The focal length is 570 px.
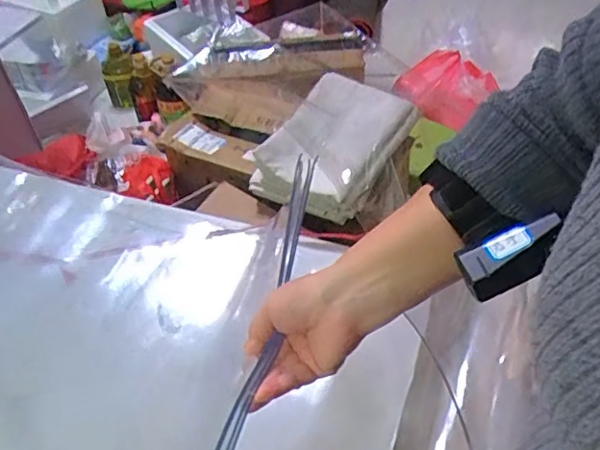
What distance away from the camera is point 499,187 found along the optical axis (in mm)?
368

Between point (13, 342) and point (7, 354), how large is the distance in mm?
15

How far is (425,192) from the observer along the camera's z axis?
0.410 m

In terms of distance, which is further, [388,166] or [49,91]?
[49,91]

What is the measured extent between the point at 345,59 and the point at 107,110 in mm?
1340

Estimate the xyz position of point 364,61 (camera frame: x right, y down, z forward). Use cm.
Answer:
(21.7, -54.7, 191.4)

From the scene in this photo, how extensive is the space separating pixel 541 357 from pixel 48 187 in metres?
0.795

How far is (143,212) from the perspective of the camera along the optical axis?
0.823 m

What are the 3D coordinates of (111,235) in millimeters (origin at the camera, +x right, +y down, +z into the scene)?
(-263, 14, 798)

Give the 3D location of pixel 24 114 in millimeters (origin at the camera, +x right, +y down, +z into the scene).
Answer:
(-1013, -405, 2109)

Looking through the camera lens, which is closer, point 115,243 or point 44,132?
point 115,243

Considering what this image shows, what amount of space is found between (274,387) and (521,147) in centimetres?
25.1

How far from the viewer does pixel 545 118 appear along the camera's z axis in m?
0.355

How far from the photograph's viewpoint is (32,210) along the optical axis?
851mm

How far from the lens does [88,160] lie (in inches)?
80.35

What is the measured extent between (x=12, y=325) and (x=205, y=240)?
24.8cm

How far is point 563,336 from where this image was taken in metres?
0.213

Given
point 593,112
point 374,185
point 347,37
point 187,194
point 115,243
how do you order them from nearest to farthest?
point 593,112 < point 115,243 < point 374,185 < point 187,194 < point 347,37

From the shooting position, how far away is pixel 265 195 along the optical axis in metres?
1.319

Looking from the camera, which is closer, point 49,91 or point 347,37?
point 347,37

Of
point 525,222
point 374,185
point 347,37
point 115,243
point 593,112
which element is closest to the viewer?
point 593,112

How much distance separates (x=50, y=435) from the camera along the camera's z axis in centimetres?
61.0

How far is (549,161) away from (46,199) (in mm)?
724
